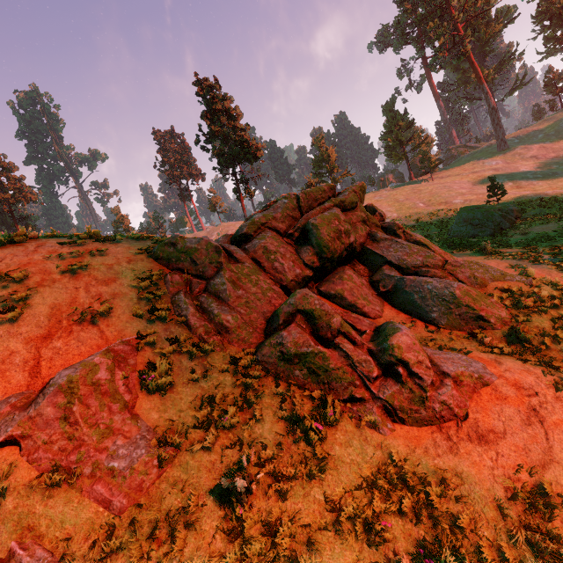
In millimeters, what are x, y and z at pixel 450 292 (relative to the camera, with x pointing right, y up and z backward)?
(5123, -333, -8516)

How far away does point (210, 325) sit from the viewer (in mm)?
6961

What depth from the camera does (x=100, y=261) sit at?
7637 millimetres

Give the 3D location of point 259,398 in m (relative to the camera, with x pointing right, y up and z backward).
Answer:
(-0.47, -2.45, -5.86)

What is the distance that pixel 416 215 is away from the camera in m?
35.2

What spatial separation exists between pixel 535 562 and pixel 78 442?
6.90 meters

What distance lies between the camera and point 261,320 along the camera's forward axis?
7.51m

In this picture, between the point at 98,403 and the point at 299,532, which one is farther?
the point at 98,403

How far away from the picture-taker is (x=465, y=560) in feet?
13.1

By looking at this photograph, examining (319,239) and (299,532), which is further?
(319,239)

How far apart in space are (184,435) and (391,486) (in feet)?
12.1

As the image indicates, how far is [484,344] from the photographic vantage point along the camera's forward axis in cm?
749

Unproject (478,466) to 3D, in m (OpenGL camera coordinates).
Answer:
(3.44, -3.23, -4.91)

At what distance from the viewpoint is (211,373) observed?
5.98 metres

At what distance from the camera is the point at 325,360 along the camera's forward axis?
20.1 ft

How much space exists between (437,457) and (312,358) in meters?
2.85

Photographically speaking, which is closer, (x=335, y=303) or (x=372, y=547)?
(x=372, y=547)

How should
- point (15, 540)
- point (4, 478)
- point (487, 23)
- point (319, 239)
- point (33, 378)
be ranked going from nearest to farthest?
point (15, 540), point (4, 478), point (33, 378), point (319, 239), point (487, 23)

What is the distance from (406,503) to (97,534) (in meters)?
4.69

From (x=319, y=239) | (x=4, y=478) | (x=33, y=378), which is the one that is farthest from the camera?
(x=319, y=239)

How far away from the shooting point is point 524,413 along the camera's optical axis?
5426 mm

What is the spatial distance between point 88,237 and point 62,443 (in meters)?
6.62

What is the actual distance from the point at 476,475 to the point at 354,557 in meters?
2.48
